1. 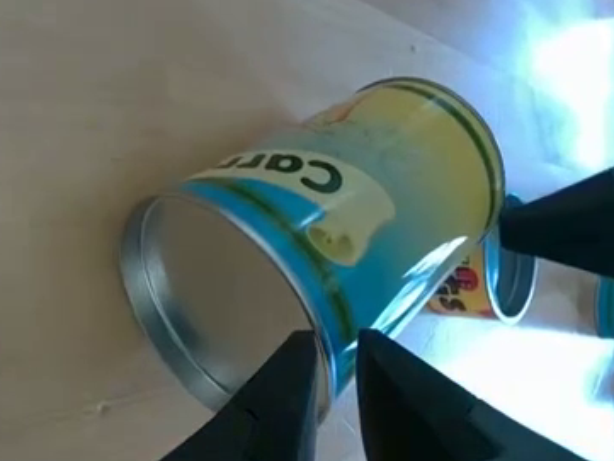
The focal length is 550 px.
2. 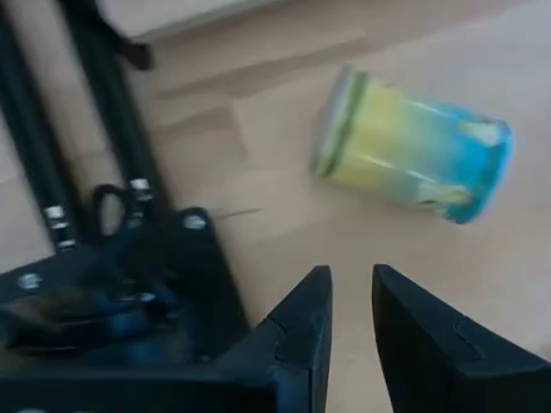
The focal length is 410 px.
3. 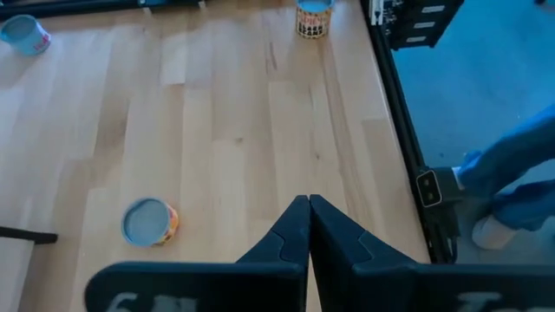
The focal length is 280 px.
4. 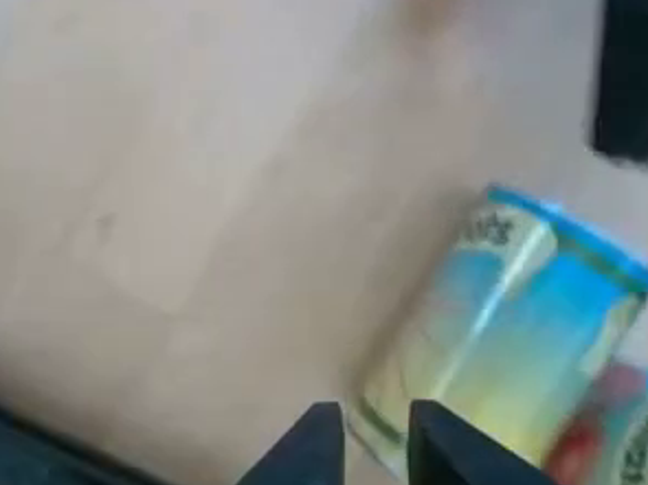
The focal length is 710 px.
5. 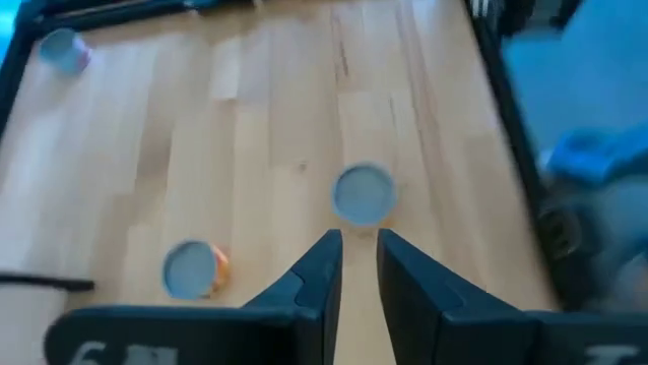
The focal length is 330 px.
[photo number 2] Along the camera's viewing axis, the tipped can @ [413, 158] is 21.2 centimetres out.
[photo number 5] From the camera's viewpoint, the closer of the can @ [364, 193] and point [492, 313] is point [492, 313].
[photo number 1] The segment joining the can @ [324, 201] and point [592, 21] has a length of 47.3 centimetres.
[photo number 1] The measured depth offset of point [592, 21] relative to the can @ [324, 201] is 36.8 centimetres.
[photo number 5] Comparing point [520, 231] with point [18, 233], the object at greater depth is point [18, 233].
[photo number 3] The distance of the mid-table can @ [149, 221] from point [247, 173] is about 14.6 centimetres.
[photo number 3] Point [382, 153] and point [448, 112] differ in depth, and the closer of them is point [382, 153].
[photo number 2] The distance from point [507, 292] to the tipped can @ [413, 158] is 14.4 centimetres.
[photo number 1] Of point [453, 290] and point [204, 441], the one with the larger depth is point [453, 290].
